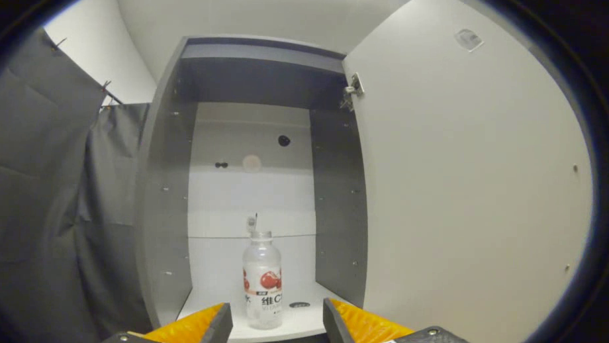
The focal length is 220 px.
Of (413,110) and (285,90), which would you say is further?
(285,90)

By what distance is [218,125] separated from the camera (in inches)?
23.86

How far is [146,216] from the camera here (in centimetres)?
23.1

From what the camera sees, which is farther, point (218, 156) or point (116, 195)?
point (116, 195)

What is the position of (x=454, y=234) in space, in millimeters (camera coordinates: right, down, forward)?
(182, 76, 195)

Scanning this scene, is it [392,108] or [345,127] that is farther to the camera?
[345,127]

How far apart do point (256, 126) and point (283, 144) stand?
110 millimetres

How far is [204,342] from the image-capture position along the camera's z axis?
0.220 ft

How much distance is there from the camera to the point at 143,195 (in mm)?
228

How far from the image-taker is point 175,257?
344mm

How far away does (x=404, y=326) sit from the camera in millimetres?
212

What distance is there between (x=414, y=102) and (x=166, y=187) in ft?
1.47

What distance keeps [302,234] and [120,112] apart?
1.49 m

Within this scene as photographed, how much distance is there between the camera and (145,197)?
0.23 meters

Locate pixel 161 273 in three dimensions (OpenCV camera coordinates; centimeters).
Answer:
(-23.4, 19.0, 25.4)

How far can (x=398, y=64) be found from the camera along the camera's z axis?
0.29 meters

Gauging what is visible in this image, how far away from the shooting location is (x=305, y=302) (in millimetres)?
417

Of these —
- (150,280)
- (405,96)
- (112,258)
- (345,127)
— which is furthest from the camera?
(112,258)

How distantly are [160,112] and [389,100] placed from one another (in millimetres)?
376

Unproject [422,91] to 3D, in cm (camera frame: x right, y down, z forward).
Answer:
(17.2, -13.3, 25.0)

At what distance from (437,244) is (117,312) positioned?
143.2 cm

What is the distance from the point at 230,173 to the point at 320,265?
1.301 ft

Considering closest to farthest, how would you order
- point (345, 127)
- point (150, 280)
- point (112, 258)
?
1. point (150, 280)
2. point (345, 127)
3. point (112, 258)
